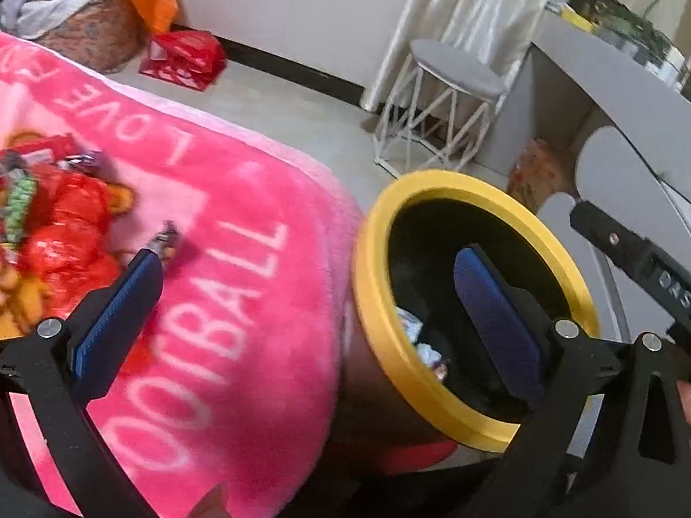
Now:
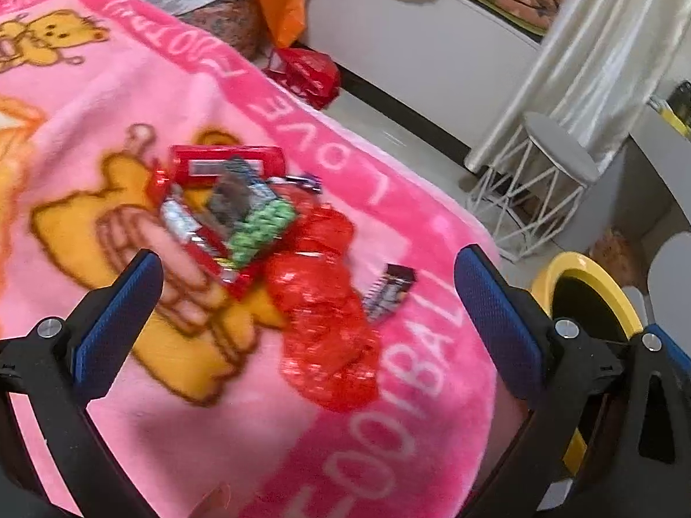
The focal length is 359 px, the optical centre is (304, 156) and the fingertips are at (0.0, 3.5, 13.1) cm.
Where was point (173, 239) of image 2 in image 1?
out of view
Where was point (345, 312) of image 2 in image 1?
[91, 273]
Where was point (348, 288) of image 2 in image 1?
[91, 250]
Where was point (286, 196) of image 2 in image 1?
[37, 174]
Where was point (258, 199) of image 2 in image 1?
[13, 182]
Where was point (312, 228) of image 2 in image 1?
[65, 199]
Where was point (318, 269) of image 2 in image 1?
[62, 236]
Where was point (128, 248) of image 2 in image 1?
out of view
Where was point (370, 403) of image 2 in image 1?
[151, 368]
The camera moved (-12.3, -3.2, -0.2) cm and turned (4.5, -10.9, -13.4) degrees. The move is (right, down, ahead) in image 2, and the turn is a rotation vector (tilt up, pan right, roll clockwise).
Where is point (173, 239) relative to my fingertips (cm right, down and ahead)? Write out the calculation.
Match in image 1: out of view, so can't triangulate
Estimated depth ≈ 21.7 cm
Right of the camera ≈ -8.4 cm
Down from the camera ≈ 5.3 cm
From the fingertips = (right, down, depth) - fingertips = (-8.4, 5.3, 21.7) - (0.0, 3.5, 13.1) = (-8.4, 1.8, 8.6) cm
Is that point where the fingertips would close? no
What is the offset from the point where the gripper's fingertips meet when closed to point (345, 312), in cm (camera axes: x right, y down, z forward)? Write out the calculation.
Match in image 1: (91, 273)
Lens distortion: too large to triangulate
Estimated depth ≈ 18.5 cm
Right of the camera ≈ 2.3 cm
Down from the camera ≈ 8.6 cm
From the fingertips = (right, down, depth) - fingertips = (2.3, 8.6, 18.5) - (0.0, 3.5, 13.1) = (2.3, 5.1, 5.4) cm
Is that point where the fingertips would close? no
